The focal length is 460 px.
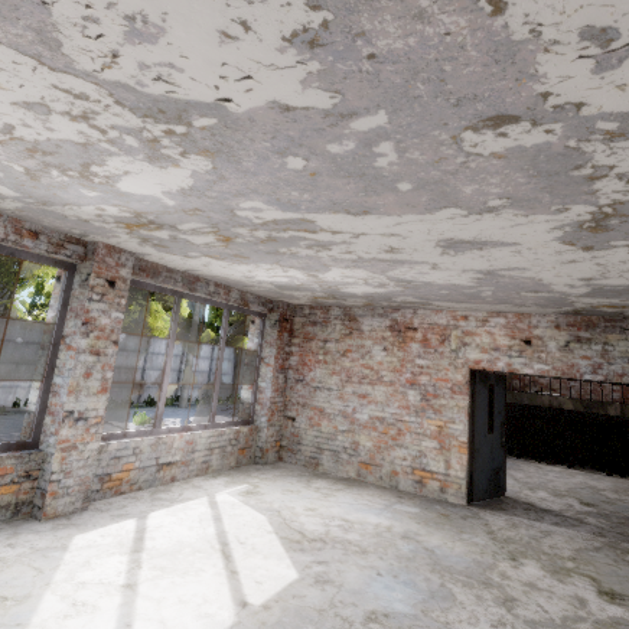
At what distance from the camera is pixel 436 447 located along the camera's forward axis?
8465mm

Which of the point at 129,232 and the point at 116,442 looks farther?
the point at 116,442

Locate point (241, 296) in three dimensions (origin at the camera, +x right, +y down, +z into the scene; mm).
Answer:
(-1386, -386, 8647)

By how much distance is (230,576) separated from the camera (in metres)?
4.59

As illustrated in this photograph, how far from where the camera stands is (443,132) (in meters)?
2.27

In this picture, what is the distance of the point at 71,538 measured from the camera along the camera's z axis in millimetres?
4936

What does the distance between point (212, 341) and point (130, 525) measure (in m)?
33.7

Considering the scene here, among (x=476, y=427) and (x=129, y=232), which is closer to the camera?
(x=129, y=232)

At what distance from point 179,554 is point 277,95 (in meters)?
4.59

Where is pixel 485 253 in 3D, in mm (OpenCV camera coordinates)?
(1637, -618, 4482)

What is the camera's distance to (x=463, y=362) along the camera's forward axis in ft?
27.6

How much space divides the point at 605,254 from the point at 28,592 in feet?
18.3

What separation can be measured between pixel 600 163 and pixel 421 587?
4.22m

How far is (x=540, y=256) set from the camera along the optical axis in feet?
14.5

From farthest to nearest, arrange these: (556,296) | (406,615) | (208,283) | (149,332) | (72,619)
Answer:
(149,332) > (208,283) > (556,296) > (406,615) > (72,619)

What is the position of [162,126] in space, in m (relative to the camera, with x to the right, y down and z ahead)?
(-0.86, -1.06, 2.44)

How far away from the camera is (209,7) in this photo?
152 centimetres

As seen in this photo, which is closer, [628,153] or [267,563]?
[628,153]

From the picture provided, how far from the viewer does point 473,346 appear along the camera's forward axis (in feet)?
27.5

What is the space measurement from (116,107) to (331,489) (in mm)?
7140

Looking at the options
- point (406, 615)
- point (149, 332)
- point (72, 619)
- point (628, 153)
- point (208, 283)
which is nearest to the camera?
point (628, 153)

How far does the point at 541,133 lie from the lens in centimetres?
221

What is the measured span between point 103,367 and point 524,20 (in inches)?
224
